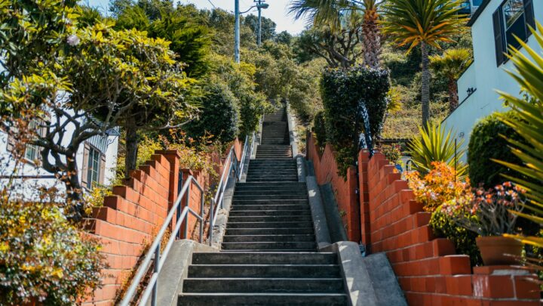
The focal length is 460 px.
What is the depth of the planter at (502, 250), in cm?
327.0
